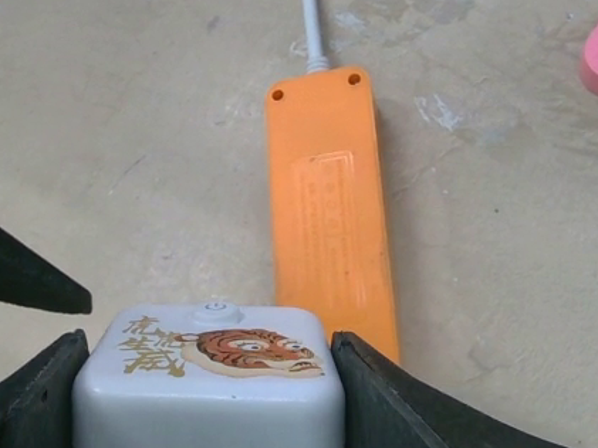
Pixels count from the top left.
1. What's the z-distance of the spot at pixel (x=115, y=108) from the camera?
354 mm.
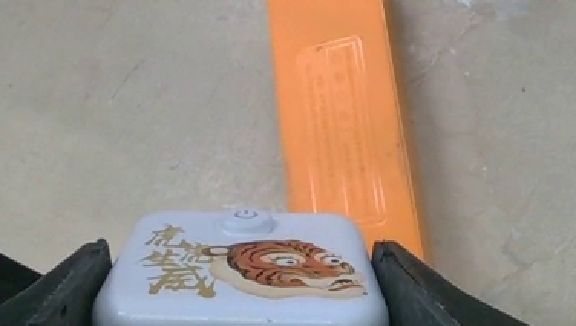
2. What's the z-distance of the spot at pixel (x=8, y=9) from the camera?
382 mm.
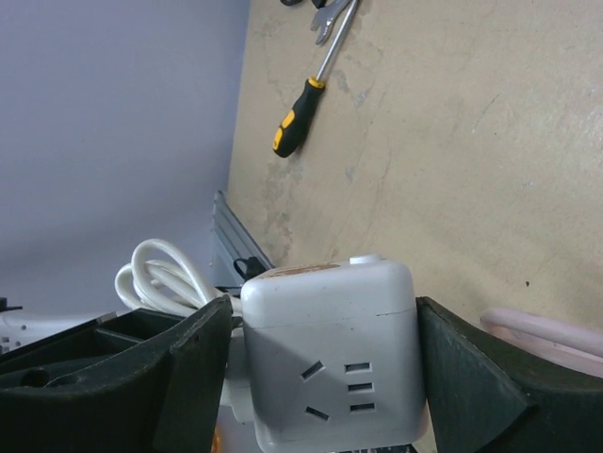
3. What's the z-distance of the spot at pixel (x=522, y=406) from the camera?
63 mm.
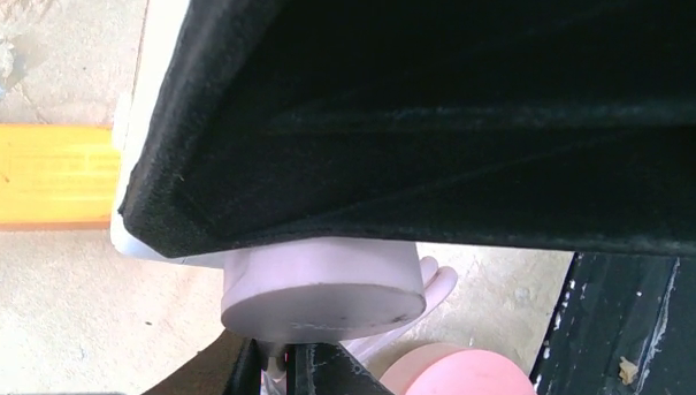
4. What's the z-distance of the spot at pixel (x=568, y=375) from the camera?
305 mm.
